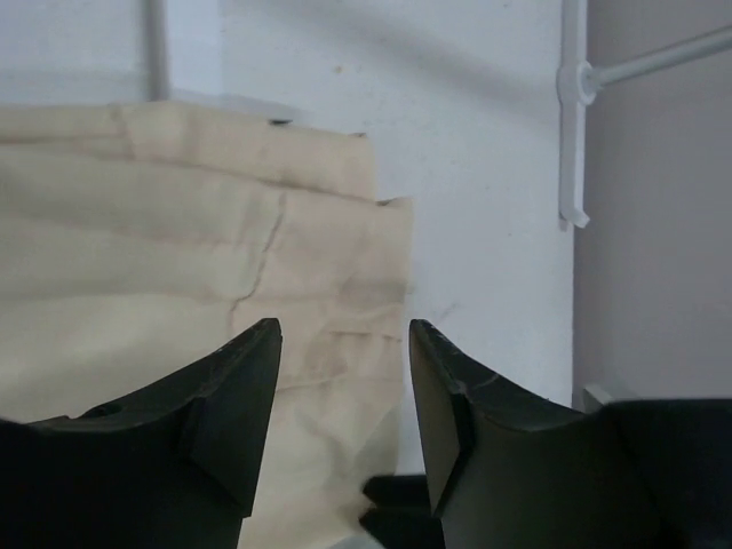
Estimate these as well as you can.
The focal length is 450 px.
Report the point-to-point distance between pixel (275,432) and pixel (169,138). Use centimeters. No need to be exact. Just the number. 17
Which has the larger distance to the camera, pixel (579,84) or pixel (248,414)? pixel (579,84)
Please compare pixel (169,138) and pixel (191,464) and say which is nearer to the camera. pixel (191,464)
